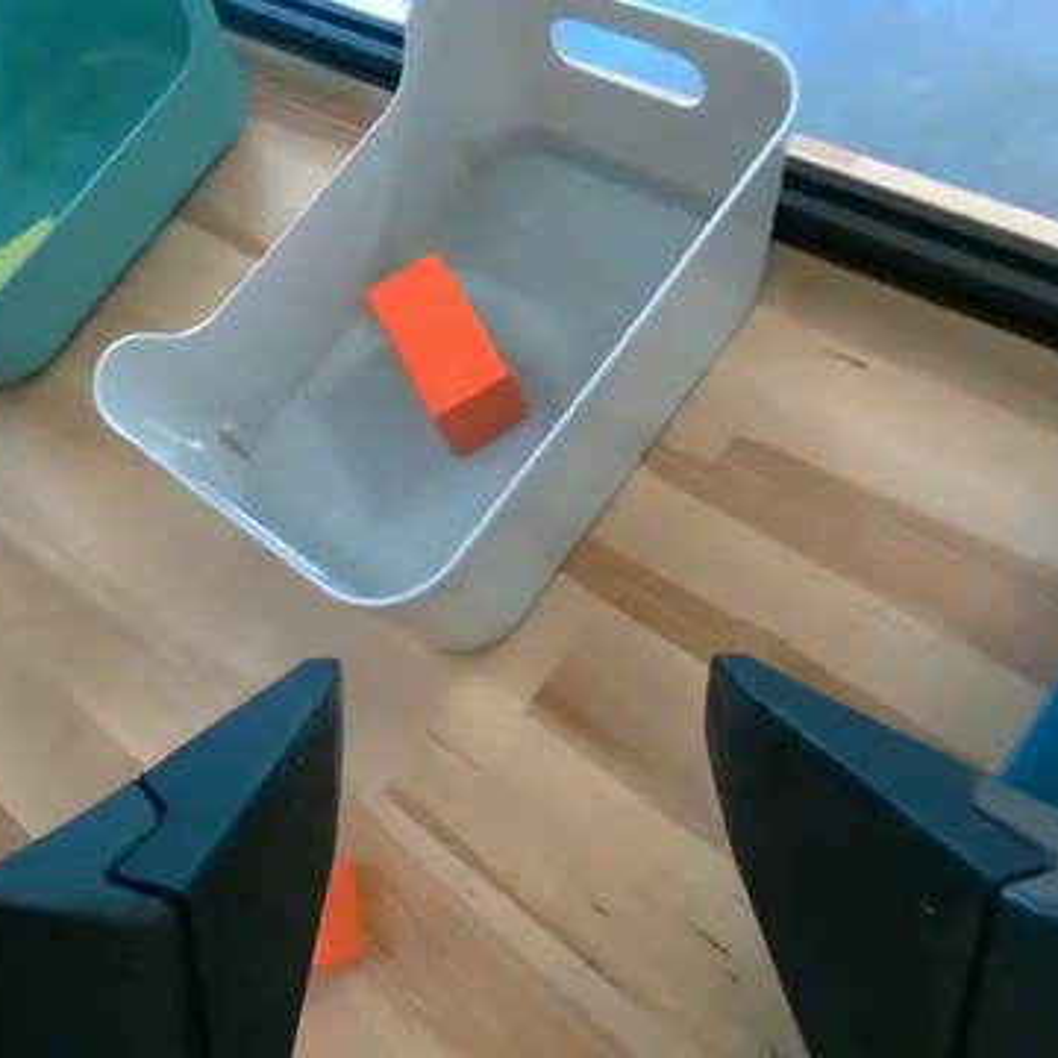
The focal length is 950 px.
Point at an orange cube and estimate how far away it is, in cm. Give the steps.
Pixel: (462, 380)
Edges: (398, 271), (494, 436)
Apparent size = √((494 - 398)² + (436 - 271)²) = 191 px
True size ≈ 6.7 cm
Distance from the camera = focal length × true size / apparent size = 950 × 6.7 / 191 = 33.3 cm
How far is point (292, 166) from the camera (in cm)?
42.3
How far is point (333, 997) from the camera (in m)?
0.283
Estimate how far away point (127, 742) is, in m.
0.333
